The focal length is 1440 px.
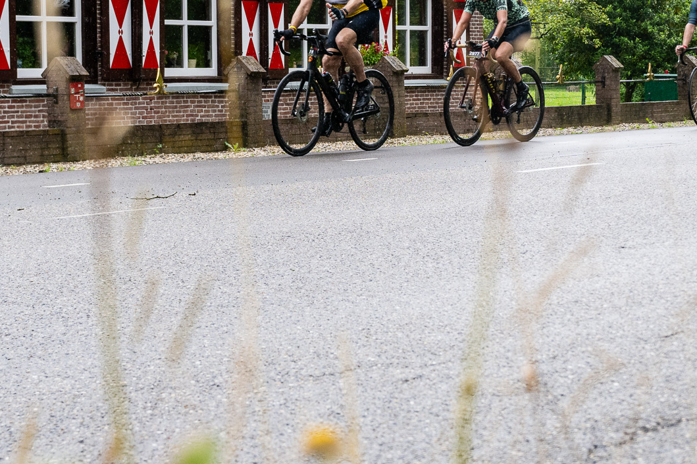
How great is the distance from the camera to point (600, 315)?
16.3ft

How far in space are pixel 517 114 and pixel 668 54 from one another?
32.7 m

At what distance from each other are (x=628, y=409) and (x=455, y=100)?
1130 cm

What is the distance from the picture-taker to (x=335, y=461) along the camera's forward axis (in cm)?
314

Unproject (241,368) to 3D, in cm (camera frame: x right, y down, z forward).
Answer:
(-30, 38, 401)

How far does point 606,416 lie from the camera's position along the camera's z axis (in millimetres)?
3611

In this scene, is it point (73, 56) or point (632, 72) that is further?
point (632, 72)

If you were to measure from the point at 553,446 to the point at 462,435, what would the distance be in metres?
1.85

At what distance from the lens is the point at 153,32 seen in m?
18.8

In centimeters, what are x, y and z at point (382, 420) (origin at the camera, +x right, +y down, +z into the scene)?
(9, 48, 364)

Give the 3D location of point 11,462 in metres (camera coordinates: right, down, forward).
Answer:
(-0.78, 0.53, 3.33)

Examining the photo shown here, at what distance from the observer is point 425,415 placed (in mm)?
3666

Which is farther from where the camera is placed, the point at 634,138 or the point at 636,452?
the point at 634,138

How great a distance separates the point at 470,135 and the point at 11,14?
234 inches

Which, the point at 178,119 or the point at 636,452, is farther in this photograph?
the point at 178,119

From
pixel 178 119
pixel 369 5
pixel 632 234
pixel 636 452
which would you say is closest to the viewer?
pixel 636 452

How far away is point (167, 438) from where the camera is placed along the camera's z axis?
11.5ft

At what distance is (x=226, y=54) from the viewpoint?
250 cm

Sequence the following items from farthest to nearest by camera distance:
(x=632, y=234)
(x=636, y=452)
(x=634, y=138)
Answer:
(x=634, y=138) > (x=632, y=234) > (x=636, y=452)

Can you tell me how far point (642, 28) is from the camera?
47131mm

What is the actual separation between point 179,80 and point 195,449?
18466mm

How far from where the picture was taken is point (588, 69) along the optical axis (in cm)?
5034

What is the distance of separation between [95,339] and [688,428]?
2.13 meters
